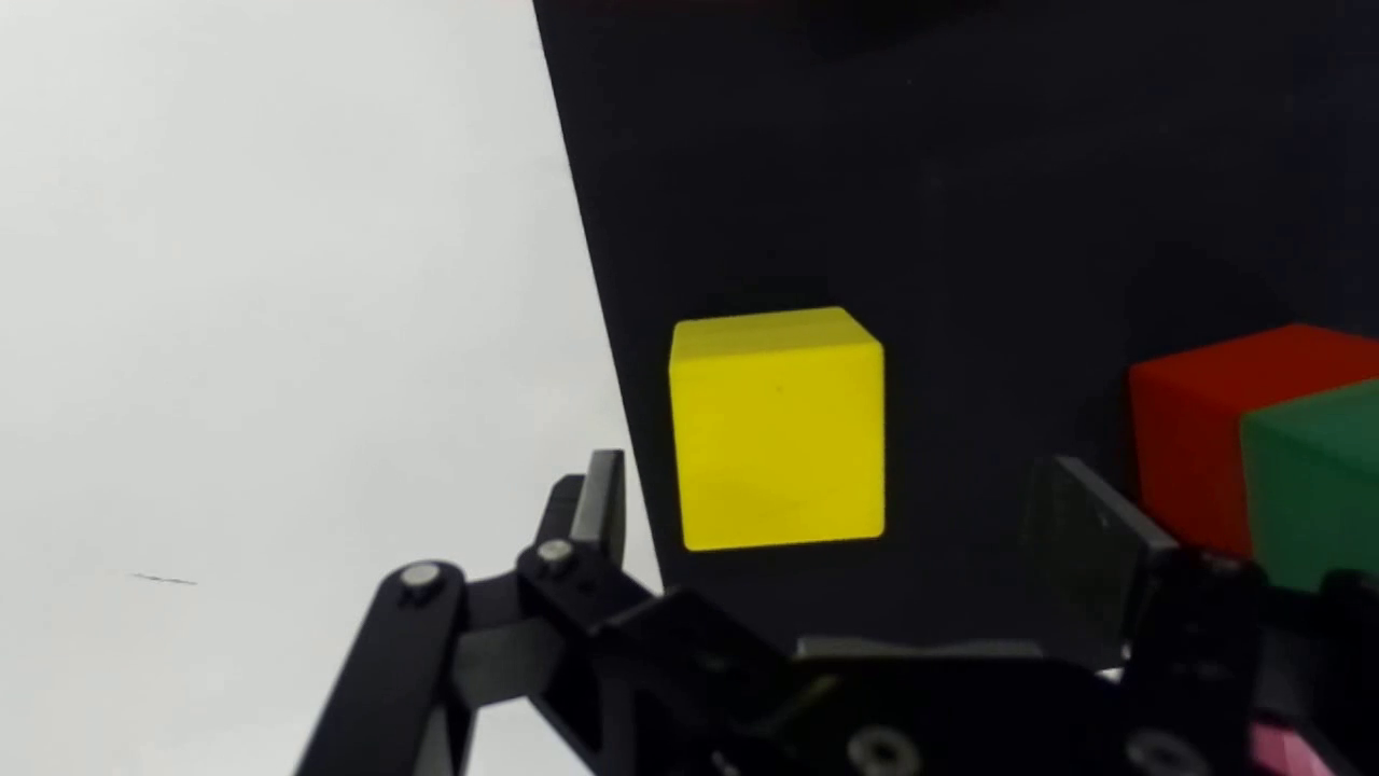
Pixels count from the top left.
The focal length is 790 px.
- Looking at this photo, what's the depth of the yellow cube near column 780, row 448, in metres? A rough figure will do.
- roughly 0.19 metres
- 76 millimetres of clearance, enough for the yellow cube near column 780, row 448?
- yes
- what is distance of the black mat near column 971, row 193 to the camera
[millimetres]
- roughly 223 millimetres
